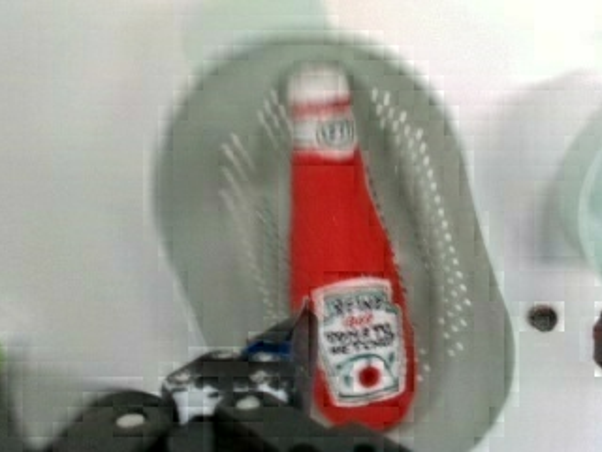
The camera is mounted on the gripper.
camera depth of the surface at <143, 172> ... 37.9 cm
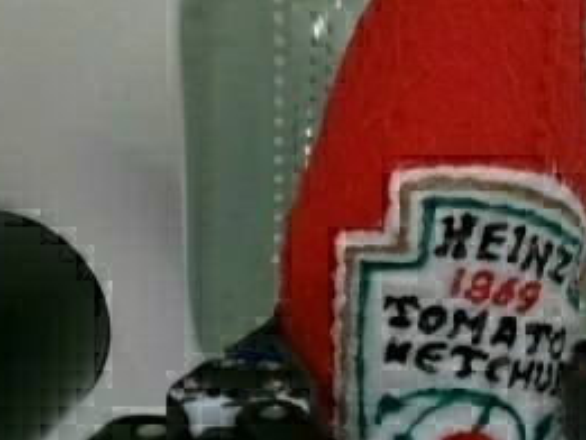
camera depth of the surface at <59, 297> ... 25.7 cm
